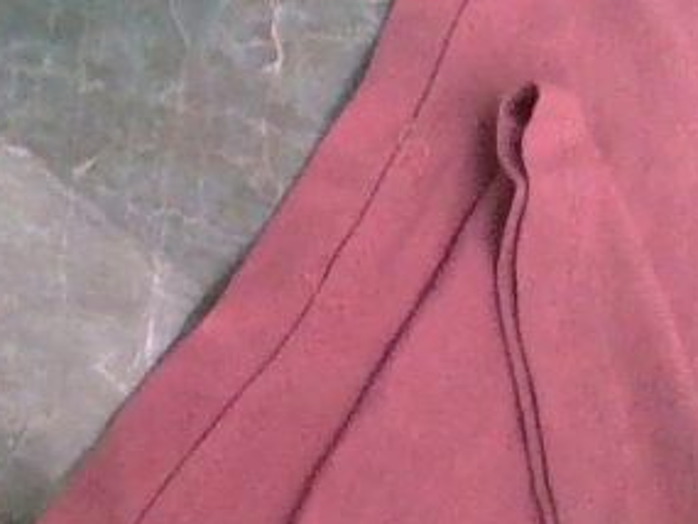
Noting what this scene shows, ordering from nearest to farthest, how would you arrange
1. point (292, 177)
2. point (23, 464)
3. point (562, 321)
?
point (23, 464)
point (292, 177)
point (562, 321)

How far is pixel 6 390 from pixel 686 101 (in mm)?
182

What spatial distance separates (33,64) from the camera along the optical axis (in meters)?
0.182

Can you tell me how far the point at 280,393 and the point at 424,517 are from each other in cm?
4.5

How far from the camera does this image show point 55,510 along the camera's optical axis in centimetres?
17.4

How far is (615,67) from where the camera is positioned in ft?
0.823

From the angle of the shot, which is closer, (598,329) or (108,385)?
(108,385)

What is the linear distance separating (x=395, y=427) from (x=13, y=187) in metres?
0.096

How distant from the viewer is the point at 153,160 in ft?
0.629

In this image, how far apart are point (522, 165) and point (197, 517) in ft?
0.359

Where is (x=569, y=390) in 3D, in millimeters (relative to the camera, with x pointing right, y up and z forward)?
(51, -31, 237)

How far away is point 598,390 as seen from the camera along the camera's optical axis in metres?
0.241

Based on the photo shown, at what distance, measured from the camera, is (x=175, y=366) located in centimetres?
18.9

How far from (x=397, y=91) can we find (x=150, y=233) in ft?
0.216

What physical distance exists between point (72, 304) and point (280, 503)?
6.0 centimetres

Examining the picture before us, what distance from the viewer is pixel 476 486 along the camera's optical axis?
22.2 centimetres

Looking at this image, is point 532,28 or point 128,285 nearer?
point 128,285

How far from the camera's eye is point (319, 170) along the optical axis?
0.686ft

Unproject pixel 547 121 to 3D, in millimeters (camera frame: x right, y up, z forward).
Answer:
(45, 32, 238)

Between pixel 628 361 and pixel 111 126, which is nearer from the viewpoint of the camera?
pixel 111 126

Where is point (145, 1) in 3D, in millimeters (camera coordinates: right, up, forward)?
(-41, 52, 194)

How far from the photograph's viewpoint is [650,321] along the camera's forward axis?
25.0 centimetres

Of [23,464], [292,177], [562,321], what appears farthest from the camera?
[562,321]
